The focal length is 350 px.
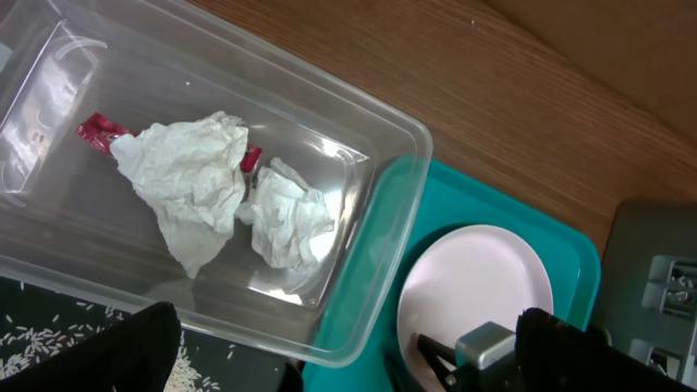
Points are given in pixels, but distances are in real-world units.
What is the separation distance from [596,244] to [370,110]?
36.7cm

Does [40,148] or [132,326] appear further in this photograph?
[40,148]

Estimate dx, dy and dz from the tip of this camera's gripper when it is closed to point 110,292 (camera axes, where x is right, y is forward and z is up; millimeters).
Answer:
(-145, 119, -25)

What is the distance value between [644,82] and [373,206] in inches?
14.71

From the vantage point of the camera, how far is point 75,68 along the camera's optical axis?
0.949 ft

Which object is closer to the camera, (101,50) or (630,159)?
(101,50)

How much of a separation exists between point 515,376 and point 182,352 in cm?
26.7

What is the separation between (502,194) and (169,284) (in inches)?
13.56

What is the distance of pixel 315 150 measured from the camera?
1.123 feet

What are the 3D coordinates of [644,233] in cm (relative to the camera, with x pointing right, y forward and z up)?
(35.0, 41.4, -4.4)

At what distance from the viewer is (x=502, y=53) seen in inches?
16.34

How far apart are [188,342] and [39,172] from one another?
18.5cm

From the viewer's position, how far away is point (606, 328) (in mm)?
407

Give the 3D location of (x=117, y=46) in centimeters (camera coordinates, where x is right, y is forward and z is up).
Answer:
(-19.6, 29.6, 12.7)

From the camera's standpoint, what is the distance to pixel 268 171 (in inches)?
10.97

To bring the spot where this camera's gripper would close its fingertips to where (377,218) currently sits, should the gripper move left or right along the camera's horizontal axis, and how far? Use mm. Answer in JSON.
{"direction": "right", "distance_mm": 28}

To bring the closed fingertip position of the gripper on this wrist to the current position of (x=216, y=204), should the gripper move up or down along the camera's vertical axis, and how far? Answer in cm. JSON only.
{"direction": "up", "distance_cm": 2.8}

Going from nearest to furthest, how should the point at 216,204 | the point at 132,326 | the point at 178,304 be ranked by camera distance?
the point at 132,326
the point at 216,204
the point at 178,304

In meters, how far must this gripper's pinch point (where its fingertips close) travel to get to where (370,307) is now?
0.162

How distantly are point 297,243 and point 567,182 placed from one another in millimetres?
346

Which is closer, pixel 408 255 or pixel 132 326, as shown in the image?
pixel 132 326

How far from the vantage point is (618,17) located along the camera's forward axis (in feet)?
1.165

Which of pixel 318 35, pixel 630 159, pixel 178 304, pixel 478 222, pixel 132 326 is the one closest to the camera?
pixel 132 326

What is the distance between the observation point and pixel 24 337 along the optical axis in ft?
0.902

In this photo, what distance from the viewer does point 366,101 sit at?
258 mm

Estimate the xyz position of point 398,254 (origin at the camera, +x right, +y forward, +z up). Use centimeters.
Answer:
(3.5, 25.1, -4.1)

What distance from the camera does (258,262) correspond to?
1.062ft
